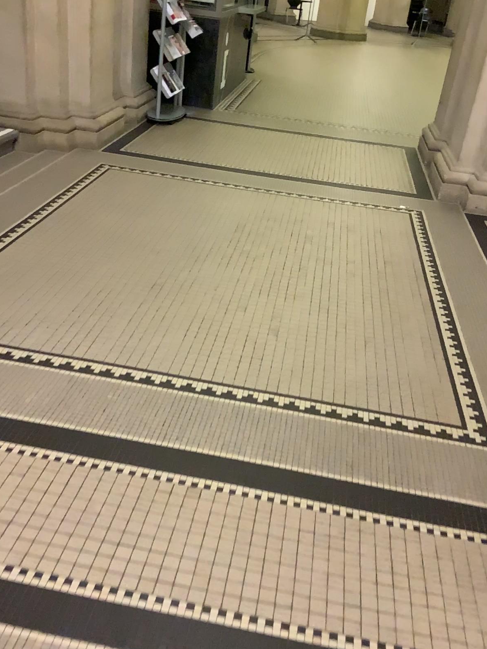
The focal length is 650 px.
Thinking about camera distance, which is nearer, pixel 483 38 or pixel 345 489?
pixel 345 489

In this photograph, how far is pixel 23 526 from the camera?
1828 mm

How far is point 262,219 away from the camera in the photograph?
4.24 metres

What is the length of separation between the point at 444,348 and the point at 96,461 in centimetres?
168

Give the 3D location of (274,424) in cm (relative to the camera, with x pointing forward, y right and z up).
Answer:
(237, 11, -36)

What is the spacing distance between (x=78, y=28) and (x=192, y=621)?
14.7 feet

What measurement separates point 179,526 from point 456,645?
782 mm

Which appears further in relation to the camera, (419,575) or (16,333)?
(16,333)

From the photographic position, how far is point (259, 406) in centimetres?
245

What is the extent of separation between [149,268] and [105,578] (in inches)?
76.2

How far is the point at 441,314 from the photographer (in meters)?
3.29

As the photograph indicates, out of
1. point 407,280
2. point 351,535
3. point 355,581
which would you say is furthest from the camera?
point 407,280

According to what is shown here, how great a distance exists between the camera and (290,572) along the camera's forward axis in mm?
1801

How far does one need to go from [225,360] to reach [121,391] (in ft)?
1.55

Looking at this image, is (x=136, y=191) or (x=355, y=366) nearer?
(x=355, y=366)

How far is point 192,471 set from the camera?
6.91 ft

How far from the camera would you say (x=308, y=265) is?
3653 millimetres

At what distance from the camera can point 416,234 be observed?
4328 mm

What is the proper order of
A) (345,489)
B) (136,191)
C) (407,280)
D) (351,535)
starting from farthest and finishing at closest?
(136,191), (407,280), (345,489), (351,535)

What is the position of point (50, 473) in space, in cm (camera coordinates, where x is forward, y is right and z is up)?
(201, -59, -46)

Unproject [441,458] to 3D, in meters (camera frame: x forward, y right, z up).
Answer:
(2.30, 0.69, -0.47)

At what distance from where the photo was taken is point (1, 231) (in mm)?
3593

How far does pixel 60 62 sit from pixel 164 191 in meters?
1.42
